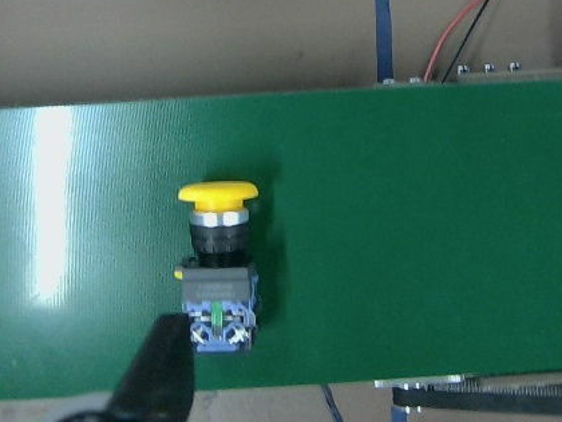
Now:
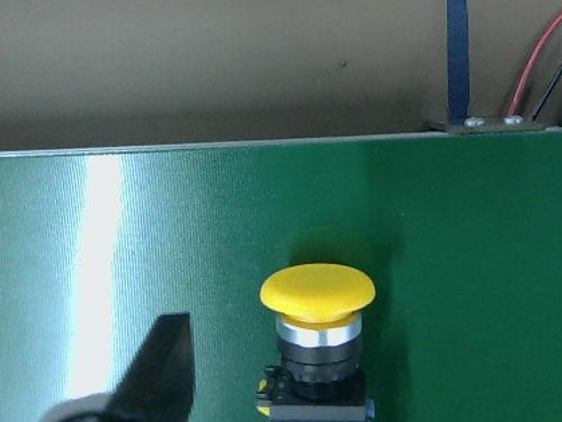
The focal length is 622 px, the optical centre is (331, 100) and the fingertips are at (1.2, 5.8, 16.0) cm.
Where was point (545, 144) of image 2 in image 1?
[415, 93]
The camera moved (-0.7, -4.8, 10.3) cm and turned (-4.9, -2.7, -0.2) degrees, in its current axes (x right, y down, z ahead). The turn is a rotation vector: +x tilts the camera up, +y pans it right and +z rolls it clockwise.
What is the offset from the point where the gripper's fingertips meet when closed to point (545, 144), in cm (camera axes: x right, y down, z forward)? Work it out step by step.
Match in image 1: (415, 93)
Lens distortion: small
Without the rotation = (415, 93) rotated by (4.9, 2.7, 0.2) degrees = (446, 40)
Disparity in y = 40 - 144 = -104 px
Pixels from centre = 40 - 100 = -60 px
Depth = (focal length · move down - pixels from centre · move ahead) / disparity = (622 · (-4.8) - (-60) · 10.3) / (-104) = (-2985.6 - (-618)) / (-104) = -2367.6 / (-104) = 22.8 cm
Right of the camera = (x - centre x) · depth / focal length = (545 - 331) · 22.8 / 622 = 7.8 cm
Down from the camera = (y - centre y) · depth / focal length = (144 - 100) · 22.8 / 622 = 1.6 cm
Offset = (right, down, depth) - fingertips = (7.8, 1.6, 22.8) - (1.2, 5.8, 16.0) = (6.6, -4.2, 6.8) cm
If I closed now, would that point be between the fingertips? no
